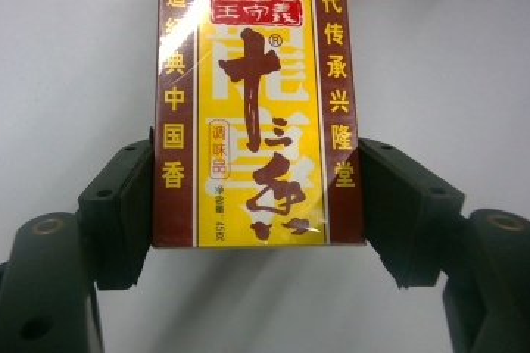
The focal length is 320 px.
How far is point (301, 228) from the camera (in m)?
0.081
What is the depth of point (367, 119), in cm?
15.1
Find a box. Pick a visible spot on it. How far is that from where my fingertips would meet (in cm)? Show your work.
Where the fingertips would meet: pixel (248, 162), depth ≈ 10.8 cm
Box: pixel (256, 165), depth ≈ 8.3 cm
Ahead = object depth − fingertip depth = 8.3 − 10.8 = -2.5 cm
Right of the fingertips ≈ 0.1 cm
Down from the fingertips ≈ 0.2 cm
Total distance = √(ahead² + right² + down²) = √((-2.5)² + 0.1² + 0.2²) = 2.5 cm
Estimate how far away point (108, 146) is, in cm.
13.5
